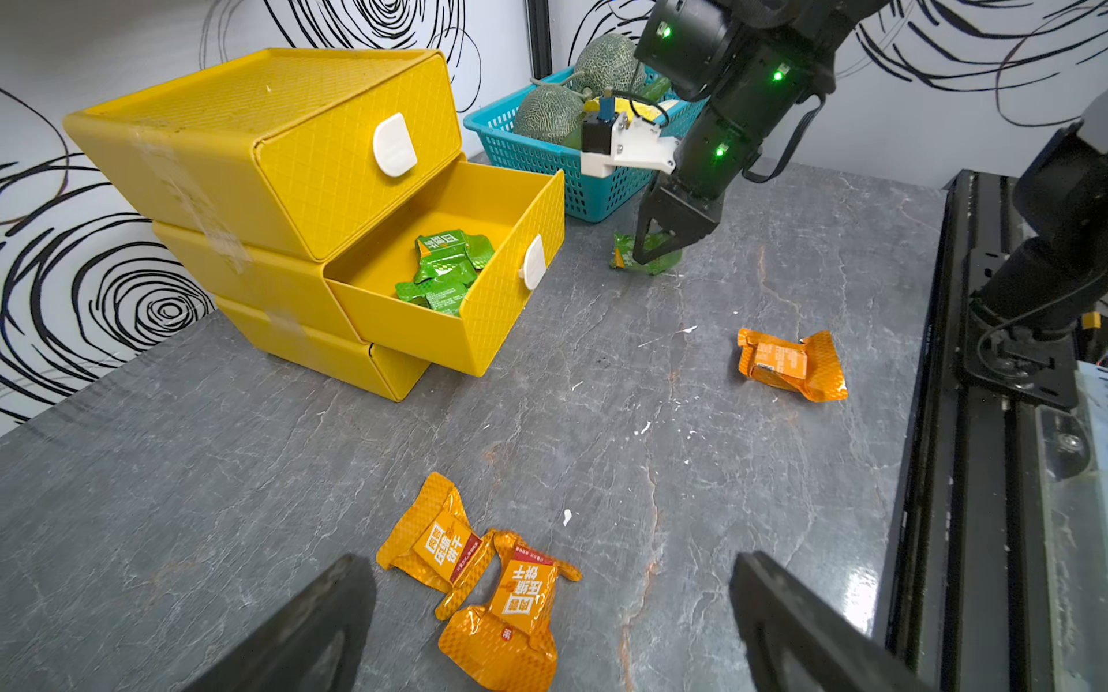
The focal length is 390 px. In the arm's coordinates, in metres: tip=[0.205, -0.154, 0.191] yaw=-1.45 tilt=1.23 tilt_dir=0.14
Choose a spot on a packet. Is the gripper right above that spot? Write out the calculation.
Packet: at (433, 546)
Going straight down, the gripper lands at: (575, 671)
Gap right in the image ~ -0.095 m
Gap up in the image ~ 0.064 m
Image right, in the arm's axes = (cos(yaw), sin(yaw)) = (cos(-1.45), sin(-1.45)) = (0.121, -0.993)
Image up, in the arm's axes = (-sin(yaw), cos(yaw)) = (0.993, 0.121)
Move = gap right * image right + gap up * image up = -0.095 * (0.121, -0.993) + 0.064 * (0.993, 0.121) = (0.052, 0.102) m
Target = tip + move = (0.205, -0.154) + (0.052, 0.102) = (0.257, -0.052) m
Distance to move = sqrt(0.052**2 + 0.102**2) = 0.114 m
Lined up (within 0.02 m)? 0.114 >= 0.02, so no
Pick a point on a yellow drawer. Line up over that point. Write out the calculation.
Yellow drawer: at (505, 205)
Going straight down, the gripper lands at: (575, 671)
Gap right in the image ~ -0.050 m
Gap up in the image ~ 0.340 m
Image right, in the arm's axes = (cos(yaw), sin(yaw)) = (cos(-1.45), sin(-1.45)) = (0.121, -0.993)
Image up, in the arm's axes = (-sin(yaw), cos(yaw)) = (0.993, 0.121)
Move = gap right * image right + gap up * image up = -0.050 * (0.121, -0.993) + 0.340 * (0.993, 0.121) = (0.332, 0.091) m
Target = tip + move = (0.205, -0.154) + (0.332, 0.091) = (0.537, -0.063) m
Distance to move = sqrt(0.332**2 + 0.091**2) = 0.344 m
Lined up to begin with (within 0.02 m)? 0.344 >= 0.02, so no
